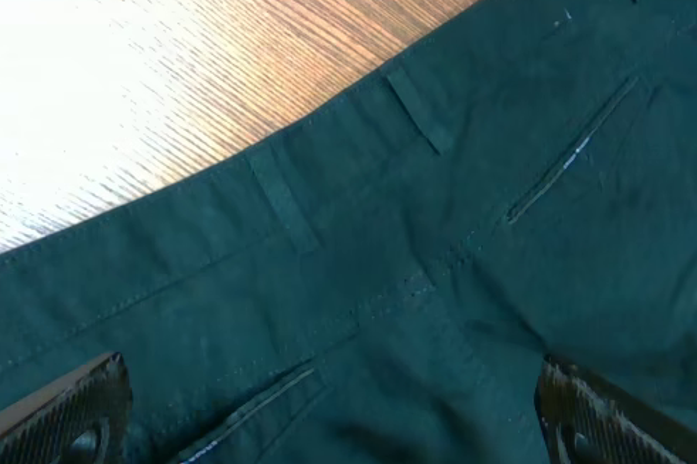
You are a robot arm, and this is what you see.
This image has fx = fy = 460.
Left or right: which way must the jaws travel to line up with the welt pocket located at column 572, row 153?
Pretty sure it's right.

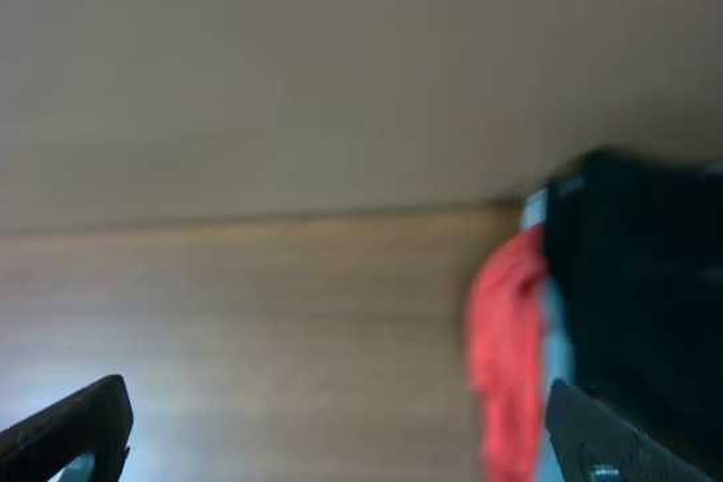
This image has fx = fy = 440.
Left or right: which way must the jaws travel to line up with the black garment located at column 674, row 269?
Pretty sure it's right.

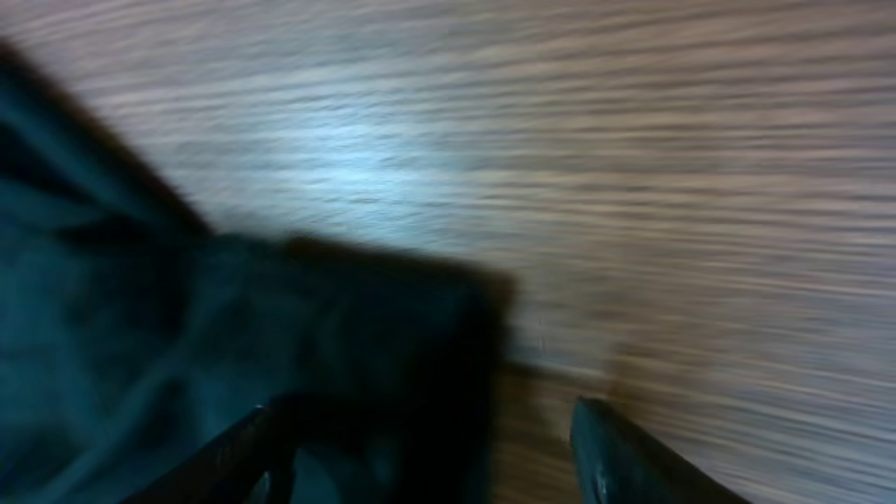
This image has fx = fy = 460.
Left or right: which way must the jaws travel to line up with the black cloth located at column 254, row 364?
Pretty sure it's left.

